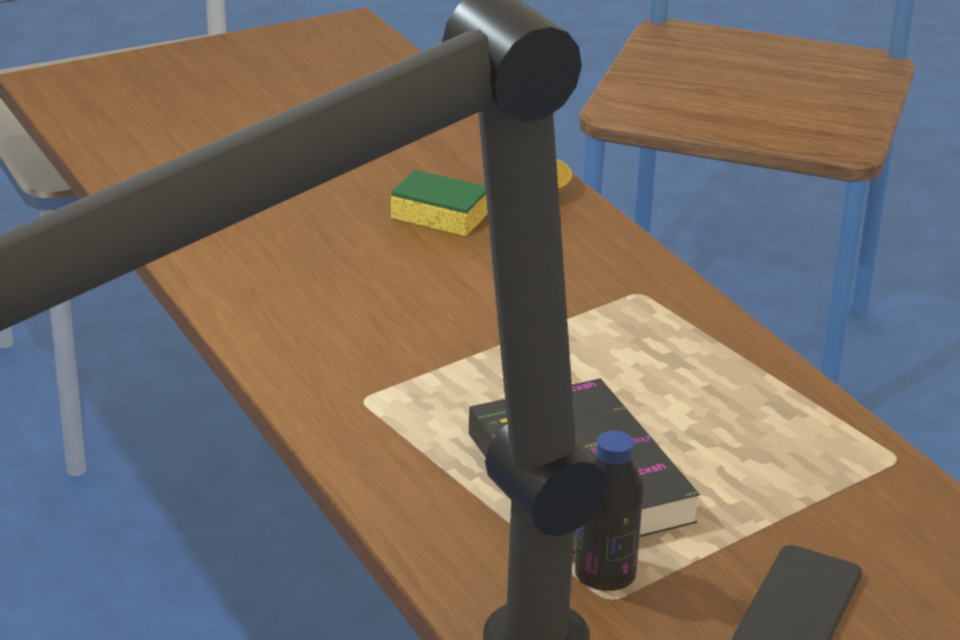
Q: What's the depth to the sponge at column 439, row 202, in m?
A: Maybe 2.18 meters.
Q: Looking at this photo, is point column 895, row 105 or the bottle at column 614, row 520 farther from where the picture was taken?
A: Point column 895, row 105, it's more distant.
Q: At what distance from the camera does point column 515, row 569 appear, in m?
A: Estimated at 1.52 meters.
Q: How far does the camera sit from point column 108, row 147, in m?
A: I'd estimate 2.35 meters.
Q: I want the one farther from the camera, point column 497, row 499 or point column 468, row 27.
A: I think point column 497, row 499.
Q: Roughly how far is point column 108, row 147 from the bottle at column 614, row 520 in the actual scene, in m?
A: Roughly 0.98 meters.
